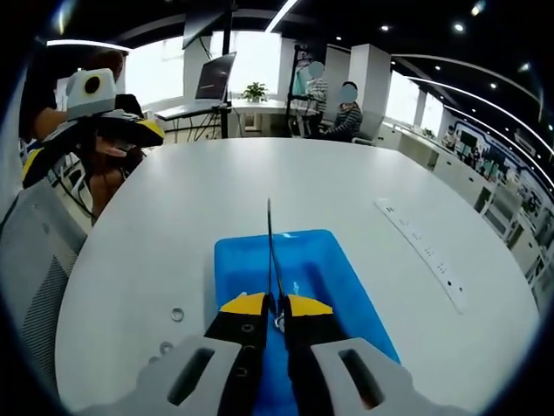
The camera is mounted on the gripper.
measured depth of the spot at pixel [398, 279] (m) = 0.20
the spot at pixel [300, 82] depth from viewpoint (m) = 1.49
far object the spot at pixel [266, 116] vs the spot at pixel [247, 65] = spot at pixel [247, 65]
the spot at pixel [266, 116] distance from the spot at pixel [331, 129] (m) = 1.12
farther-by the spot at pixel [331, 129] vs the spot at pixel [207, 236] (m) = 1.66
the spot at pixel [337, 301] distance from viewpoint (m) = 0.16
d(the spot at pixel [300, 82], the spot at pixel [247, 65]) (m) = 2.64
